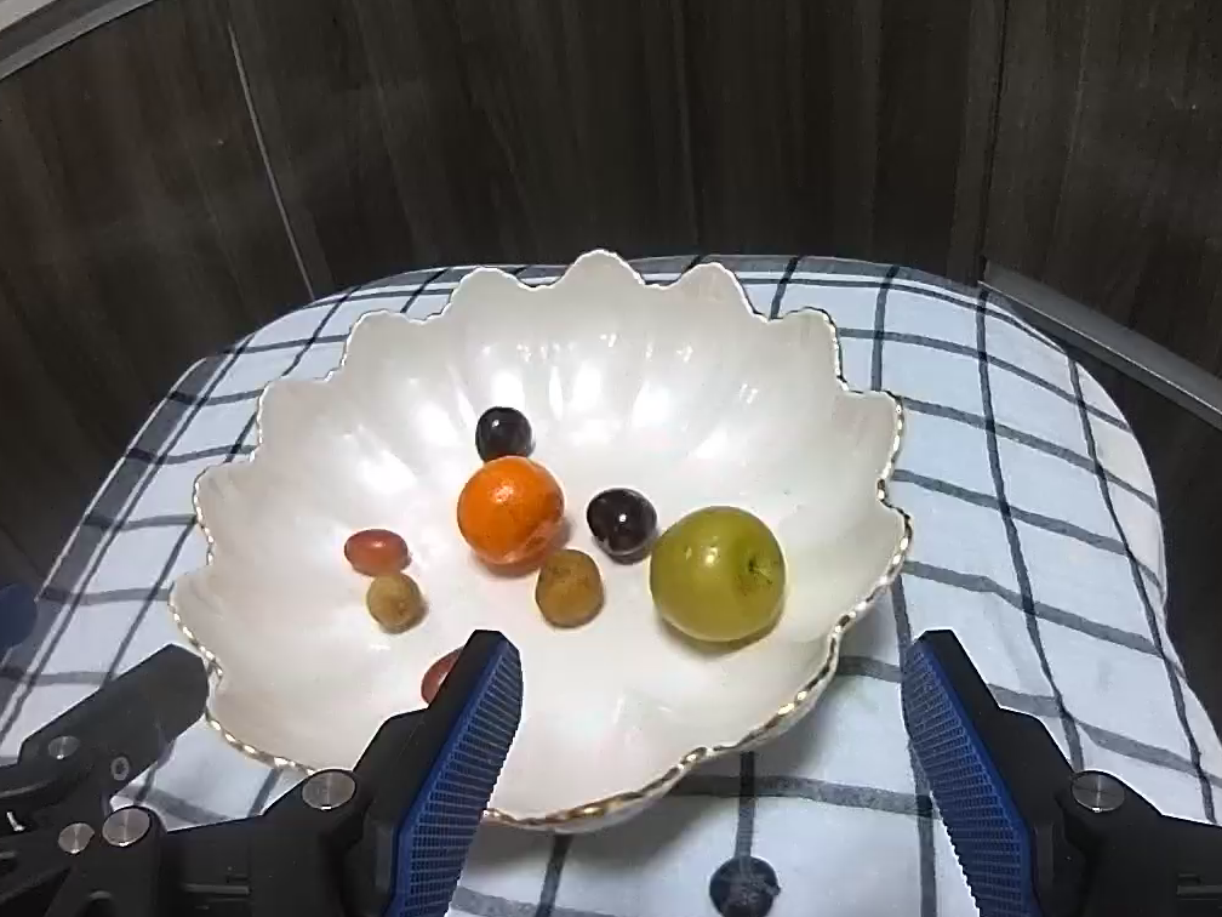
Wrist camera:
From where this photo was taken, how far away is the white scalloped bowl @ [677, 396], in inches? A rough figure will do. 14
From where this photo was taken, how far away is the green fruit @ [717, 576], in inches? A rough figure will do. 10
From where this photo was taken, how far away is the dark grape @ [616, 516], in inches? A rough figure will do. 12
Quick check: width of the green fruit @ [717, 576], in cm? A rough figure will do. 5
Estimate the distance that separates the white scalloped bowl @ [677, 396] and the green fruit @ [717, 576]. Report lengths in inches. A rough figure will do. 5
